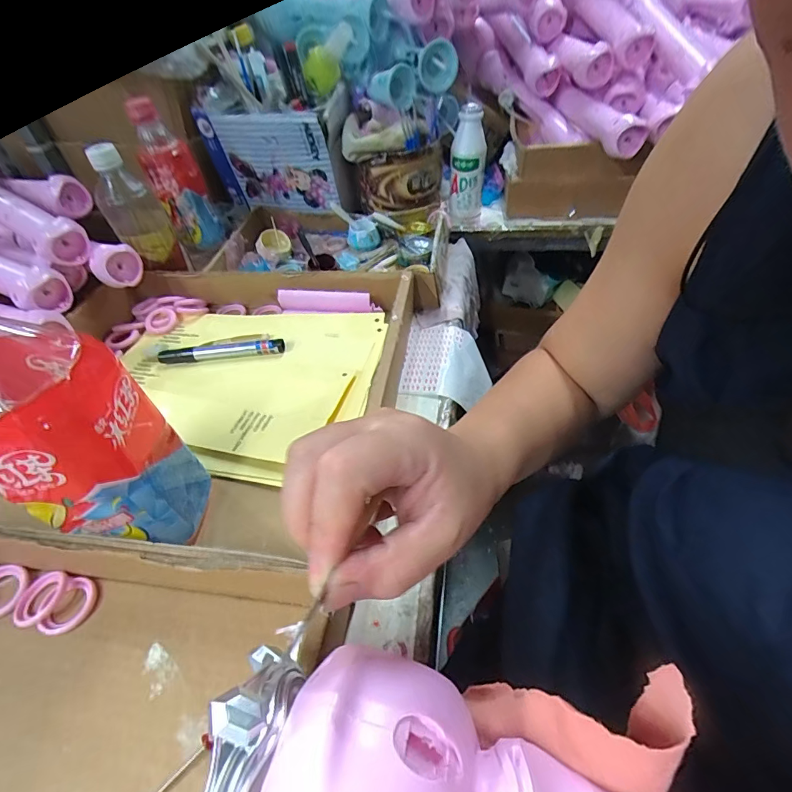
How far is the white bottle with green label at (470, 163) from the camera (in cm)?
62.9
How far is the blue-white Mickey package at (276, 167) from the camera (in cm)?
57.9
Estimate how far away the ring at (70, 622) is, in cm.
29.8
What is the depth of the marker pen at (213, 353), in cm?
46.7
